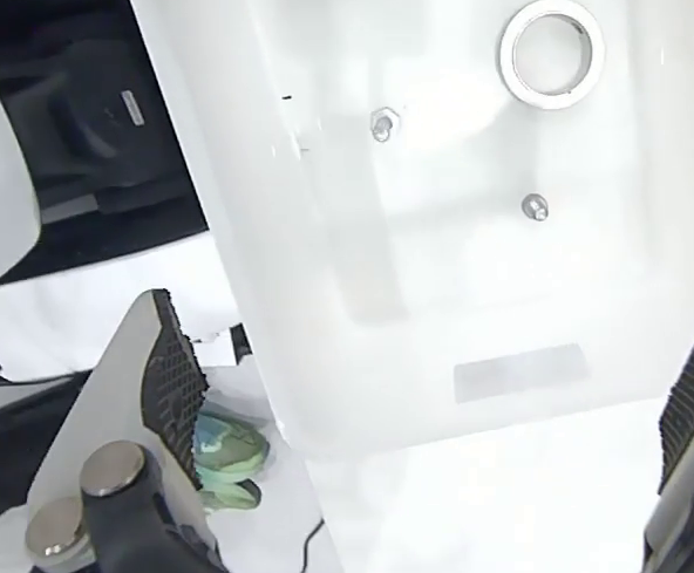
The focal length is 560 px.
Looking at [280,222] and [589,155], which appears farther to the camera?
[280,222]

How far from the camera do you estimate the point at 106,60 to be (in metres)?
0.666

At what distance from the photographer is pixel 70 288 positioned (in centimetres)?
72.9

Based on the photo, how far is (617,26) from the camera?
9.57 inches

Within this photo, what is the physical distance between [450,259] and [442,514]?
0.176 meters

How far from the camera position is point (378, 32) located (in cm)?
26.2

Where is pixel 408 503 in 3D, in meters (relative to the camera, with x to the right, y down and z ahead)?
(0.035, 0.140, 0.365)

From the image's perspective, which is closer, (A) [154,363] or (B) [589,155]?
(A) [154,363]

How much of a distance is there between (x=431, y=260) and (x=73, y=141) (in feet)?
1.785

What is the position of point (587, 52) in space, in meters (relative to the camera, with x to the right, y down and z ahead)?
(0.110, -0.111, 0.247)

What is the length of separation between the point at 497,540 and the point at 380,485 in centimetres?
9.0

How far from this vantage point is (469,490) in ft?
1.168

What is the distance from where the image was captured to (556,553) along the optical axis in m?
0.366

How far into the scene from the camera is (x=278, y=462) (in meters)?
1.230

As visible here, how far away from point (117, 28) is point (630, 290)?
616 millimetres

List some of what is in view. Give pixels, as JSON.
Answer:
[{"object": "smaller ring", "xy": [550, 50]}]

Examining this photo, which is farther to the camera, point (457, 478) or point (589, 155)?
point (457, 478)

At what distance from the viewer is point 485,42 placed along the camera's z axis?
0.839 feet
